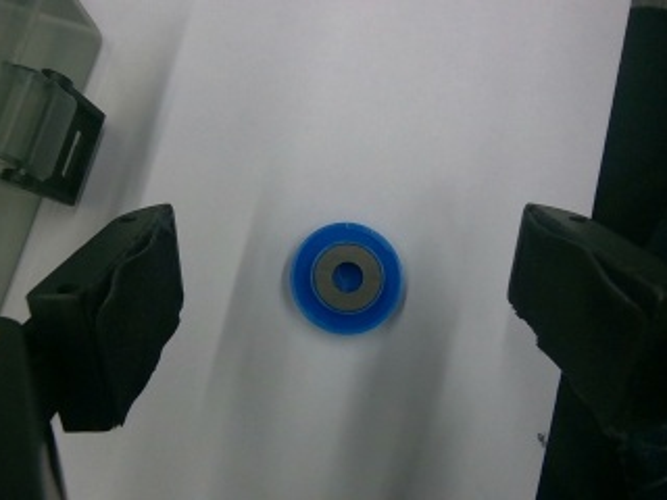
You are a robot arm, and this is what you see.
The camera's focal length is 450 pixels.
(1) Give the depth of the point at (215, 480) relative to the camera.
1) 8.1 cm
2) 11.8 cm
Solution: 2) 11.8 cm
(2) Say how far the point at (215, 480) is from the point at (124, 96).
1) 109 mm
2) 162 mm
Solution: 1) 109 mm
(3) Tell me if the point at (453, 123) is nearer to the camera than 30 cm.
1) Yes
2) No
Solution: 1) Yes
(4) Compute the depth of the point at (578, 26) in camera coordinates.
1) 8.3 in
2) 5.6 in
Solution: 2) 5.6 in
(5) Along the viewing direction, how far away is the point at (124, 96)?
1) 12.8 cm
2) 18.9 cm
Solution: 1) 12.8 cm
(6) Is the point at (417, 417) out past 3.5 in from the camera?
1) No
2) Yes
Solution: 2) Yes
